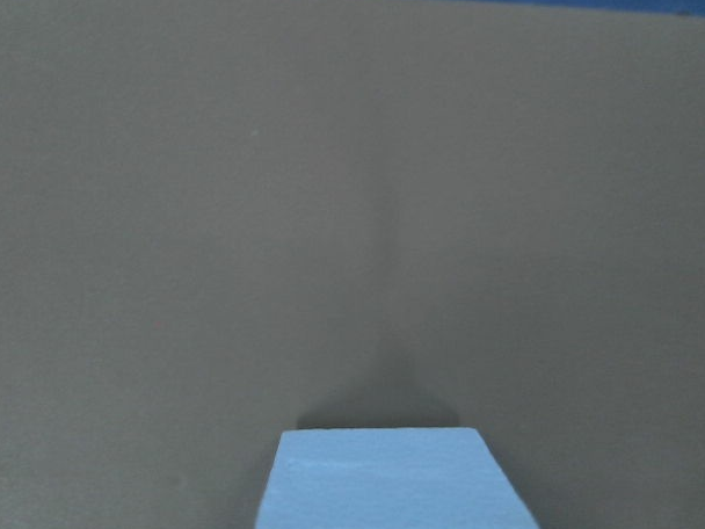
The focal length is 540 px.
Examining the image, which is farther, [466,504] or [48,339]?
[48,339]

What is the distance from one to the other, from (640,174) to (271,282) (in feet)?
0.447

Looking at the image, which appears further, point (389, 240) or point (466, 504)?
point (389, 240)

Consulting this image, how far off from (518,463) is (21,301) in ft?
0.593

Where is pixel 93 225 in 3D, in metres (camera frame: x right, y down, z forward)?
(-0.090, -0.013, 0.185)

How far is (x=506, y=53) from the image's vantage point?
19.2 cm

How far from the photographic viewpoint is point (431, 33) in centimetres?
19.0

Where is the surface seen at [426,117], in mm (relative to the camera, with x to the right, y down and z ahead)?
(26, -51, 190)

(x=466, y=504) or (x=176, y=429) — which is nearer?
(x=466, y=504)

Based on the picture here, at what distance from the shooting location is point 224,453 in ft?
0.595

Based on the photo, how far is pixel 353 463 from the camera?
5.46 inches

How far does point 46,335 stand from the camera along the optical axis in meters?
0.183

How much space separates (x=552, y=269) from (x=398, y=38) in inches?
3.84

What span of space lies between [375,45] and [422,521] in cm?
15.2

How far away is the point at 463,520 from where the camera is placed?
0.367 feet

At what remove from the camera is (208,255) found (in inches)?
7.28

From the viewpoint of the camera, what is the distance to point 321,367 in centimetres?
18.4

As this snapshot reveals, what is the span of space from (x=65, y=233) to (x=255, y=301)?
7.0 cm

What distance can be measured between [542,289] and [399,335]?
53mm

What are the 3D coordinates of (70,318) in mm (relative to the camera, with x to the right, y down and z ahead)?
(-97, 19, 184)

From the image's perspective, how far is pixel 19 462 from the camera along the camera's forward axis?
18.1 centimetres
